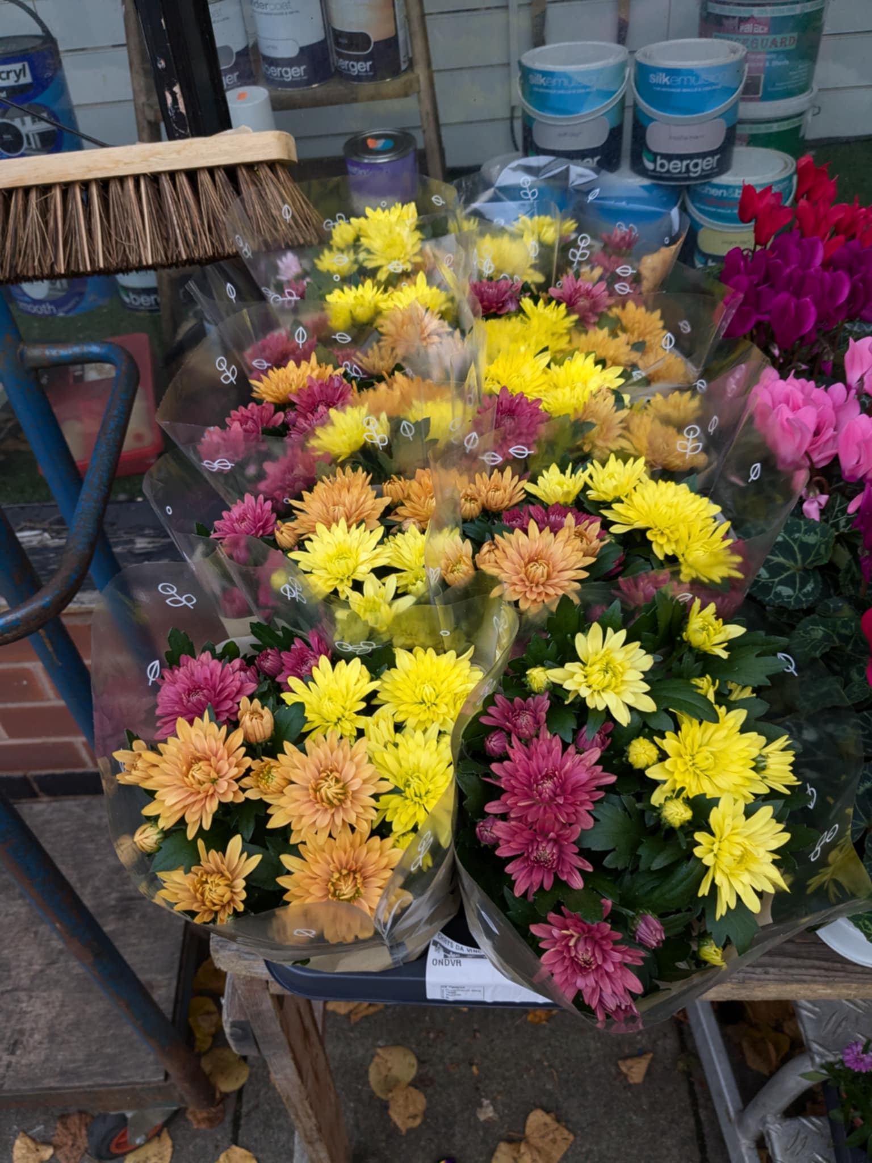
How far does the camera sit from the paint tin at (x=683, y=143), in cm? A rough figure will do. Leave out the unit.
219
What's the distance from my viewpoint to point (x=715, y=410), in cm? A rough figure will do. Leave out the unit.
170
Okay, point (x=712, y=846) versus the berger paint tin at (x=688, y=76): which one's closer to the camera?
point (x=712, y=846)
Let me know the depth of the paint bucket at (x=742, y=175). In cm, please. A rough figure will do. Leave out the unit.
226
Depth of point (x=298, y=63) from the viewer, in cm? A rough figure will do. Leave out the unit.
235
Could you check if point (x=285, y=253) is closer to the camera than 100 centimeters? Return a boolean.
false
